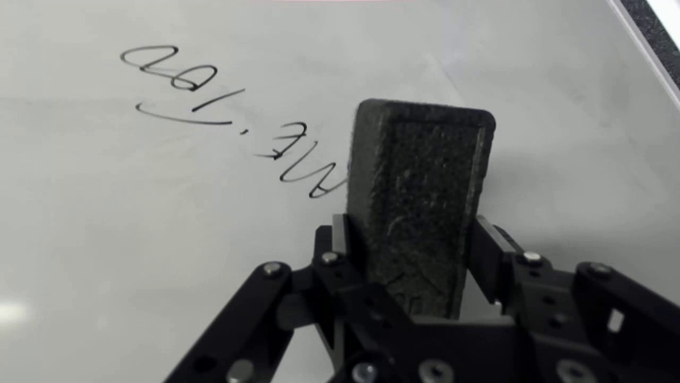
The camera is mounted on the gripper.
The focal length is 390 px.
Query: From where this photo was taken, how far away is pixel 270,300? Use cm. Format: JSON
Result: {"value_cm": 10.2}
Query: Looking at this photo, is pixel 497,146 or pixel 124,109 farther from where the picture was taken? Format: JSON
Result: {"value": "pixel 497,146"}
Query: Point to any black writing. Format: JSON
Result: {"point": [289, 140]}
